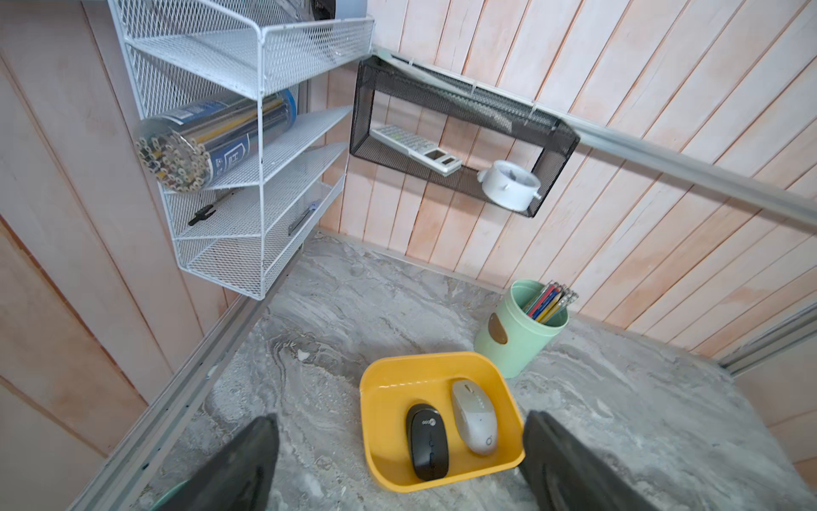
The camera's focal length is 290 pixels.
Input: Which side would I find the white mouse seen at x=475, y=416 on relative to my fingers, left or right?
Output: right
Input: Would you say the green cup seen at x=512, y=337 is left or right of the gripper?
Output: right
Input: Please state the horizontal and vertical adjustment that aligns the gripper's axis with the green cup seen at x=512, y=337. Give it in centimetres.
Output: right by 19 centimetres, down by 24 centimetres
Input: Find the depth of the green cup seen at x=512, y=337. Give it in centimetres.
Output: 48 centimetres
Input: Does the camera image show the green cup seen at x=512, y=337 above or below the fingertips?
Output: above
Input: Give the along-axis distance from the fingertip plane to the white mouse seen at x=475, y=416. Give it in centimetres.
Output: 23 centimetres
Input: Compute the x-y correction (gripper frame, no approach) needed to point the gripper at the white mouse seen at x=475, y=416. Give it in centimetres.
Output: right by 11 centimetres, down by 30 centimetres
